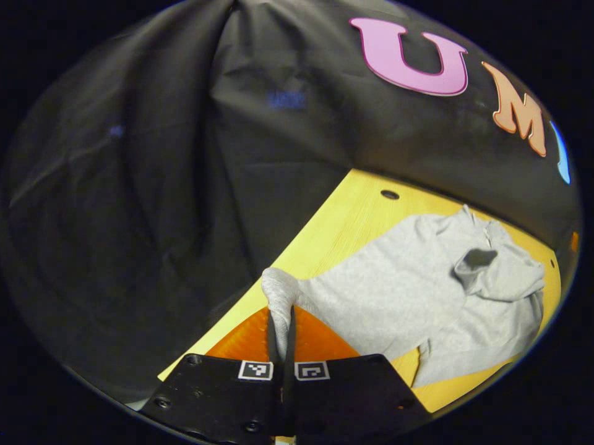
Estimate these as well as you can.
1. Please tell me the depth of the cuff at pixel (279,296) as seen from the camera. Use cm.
Approximately 13.7 cm.
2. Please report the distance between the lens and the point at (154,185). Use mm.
It's 342 mm away.
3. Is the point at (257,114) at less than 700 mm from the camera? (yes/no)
Yes
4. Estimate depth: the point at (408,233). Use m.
Roughly 0.309 m from the viewpoint.
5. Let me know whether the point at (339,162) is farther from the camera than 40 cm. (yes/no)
Yes
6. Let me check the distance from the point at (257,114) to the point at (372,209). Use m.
I get 0.405 m.
